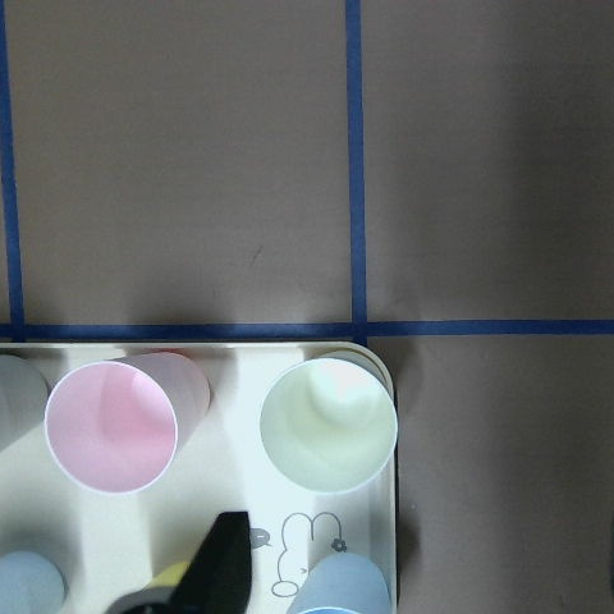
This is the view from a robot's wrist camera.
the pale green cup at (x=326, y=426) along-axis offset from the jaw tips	24.0 cm
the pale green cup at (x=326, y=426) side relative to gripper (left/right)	left
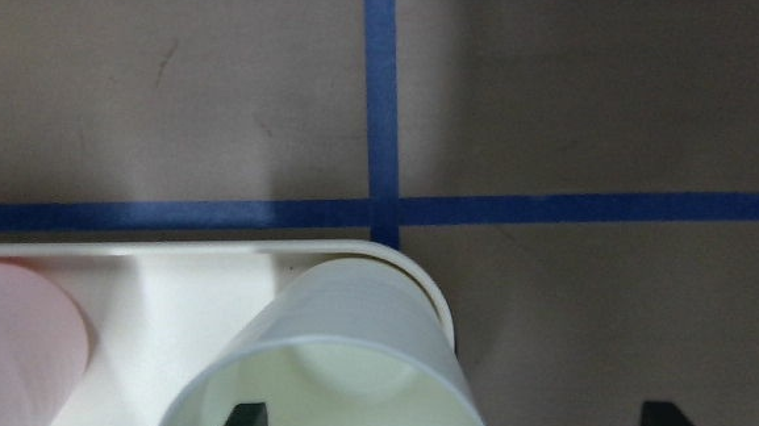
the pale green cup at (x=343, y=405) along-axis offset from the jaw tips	5.6 cm
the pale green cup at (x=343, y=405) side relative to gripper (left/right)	left
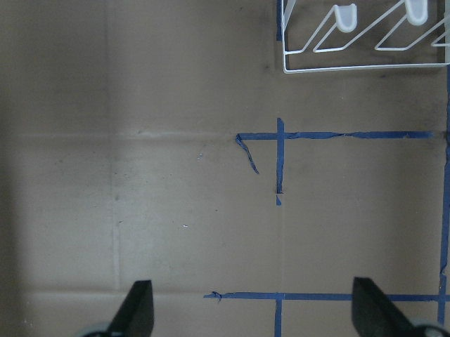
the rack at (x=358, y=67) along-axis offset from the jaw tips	32.0 cm
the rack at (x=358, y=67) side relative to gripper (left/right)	right
